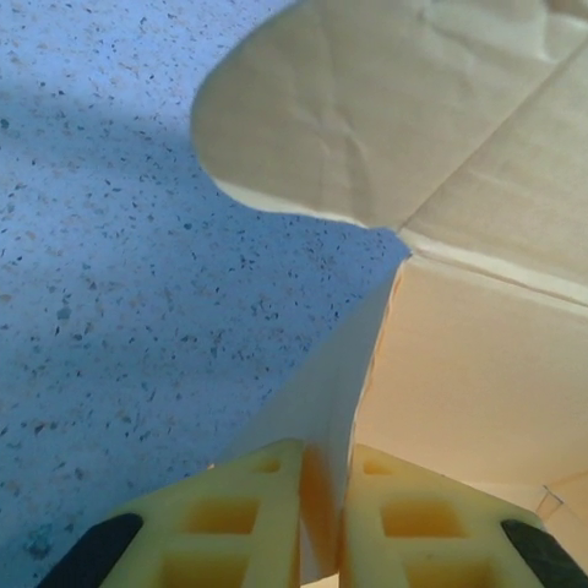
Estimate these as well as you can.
<question>Which way and how far, horizontally and vertically, to line the fingers up with the paper box at (523, 135)? Reply in plain English.</question>
<answer>Jog 2.6 cm right and 6.3 cm up.</answer>
